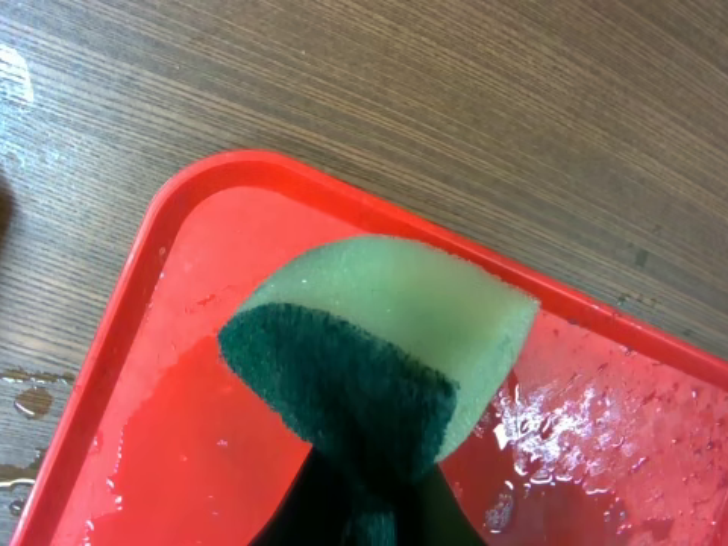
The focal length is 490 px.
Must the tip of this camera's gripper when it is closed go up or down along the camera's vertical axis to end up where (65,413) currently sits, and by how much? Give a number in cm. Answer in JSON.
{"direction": "down", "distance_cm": 2.5}

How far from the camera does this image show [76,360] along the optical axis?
0.222m

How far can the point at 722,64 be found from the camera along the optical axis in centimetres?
29.5

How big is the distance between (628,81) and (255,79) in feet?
0.691

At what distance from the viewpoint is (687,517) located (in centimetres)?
31.5

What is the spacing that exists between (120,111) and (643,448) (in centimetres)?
34.4

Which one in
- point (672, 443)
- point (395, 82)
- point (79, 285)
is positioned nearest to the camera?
point (79, 285)

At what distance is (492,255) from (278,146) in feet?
0.388

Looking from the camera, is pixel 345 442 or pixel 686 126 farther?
pixel 686 126

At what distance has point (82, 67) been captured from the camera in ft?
0.699

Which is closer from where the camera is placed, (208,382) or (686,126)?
(208,382)

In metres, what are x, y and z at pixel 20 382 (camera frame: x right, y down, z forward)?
(-0.150, 0.048, 0.217)

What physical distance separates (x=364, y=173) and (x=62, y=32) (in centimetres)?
14.4

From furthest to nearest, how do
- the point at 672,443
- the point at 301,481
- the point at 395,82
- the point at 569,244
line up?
1. the point at 672,443
2. the point at 569,244
3. the point at 395,82
4. the point at 301,481

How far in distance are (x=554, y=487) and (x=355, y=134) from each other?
23.2 cm

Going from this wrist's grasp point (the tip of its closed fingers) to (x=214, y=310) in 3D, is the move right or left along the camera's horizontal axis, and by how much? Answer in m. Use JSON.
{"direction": "left", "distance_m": 0.071}

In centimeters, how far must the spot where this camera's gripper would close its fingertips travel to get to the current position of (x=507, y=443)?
20.8

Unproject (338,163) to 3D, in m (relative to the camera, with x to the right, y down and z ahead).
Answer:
(-0.012, -0.054, 0.243)

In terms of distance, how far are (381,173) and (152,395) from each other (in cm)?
15.2

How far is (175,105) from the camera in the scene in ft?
0.732

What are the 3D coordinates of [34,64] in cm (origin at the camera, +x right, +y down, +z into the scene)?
(-13.9, -8.8, 20.9)

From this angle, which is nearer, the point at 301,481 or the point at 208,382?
the point at 301,481

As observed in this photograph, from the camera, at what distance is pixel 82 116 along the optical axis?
0.704ft

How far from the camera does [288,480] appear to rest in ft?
0.815

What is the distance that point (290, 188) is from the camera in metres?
0.230

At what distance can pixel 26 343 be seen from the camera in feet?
0.709

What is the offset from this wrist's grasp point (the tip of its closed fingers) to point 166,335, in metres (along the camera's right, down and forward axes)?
(-0.092, -0.005, 0.133)
